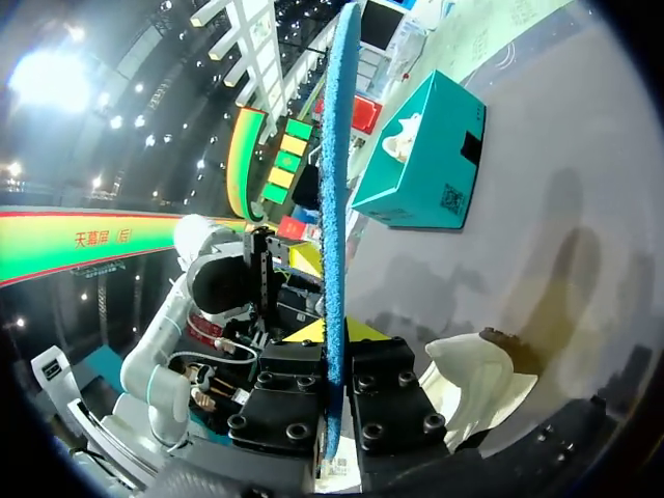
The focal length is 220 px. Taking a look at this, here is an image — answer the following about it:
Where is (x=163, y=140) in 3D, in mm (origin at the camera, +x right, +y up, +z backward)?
(-4875, 2769, -4289)

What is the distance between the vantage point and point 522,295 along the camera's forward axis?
17.6 centimetres

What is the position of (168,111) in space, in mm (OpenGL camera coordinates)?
(-4572, 3467, -3897)

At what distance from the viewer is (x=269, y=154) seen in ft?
25.344

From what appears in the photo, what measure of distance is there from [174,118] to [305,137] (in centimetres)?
480.9

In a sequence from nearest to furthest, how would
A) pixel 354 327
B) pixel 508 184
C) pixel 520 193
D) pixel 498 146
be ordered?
pixel 354 327, pixel 520 193, pixel 508 184, pixel 498 146

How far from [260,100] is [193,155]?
3201 mm

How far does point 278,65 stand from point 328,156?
364.88 inches

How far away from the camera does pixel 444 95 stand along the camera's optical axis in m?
0.317

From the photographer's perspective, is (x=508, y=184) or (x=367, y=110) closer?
(x=508, y=184)

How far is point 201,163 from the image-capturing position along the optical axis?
20.557ft

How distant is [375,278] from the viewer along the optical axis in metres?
0.639

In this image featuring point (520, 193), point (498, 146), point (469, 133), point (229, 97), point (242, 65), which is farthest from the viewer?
point (229, 97)

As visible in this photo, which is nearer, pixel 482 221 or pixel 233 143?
pixel 482 221

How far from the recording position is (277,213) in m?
8.216

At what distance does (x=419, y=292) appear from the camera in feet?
1.285

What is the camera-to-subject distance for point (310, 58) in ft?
22.264

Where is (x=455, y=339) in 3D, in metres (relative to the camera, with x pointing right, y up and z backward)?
(0.097, -0.082, -0.146)

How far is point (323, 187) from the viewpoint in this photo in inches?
2.64

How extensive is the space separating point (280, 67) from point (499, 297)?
369.36 inches

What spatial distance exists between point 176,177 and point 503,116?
7.733 meters

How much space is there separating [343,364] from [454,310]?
0.271 meters

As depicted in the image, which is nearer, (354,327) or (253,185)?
(354,327)
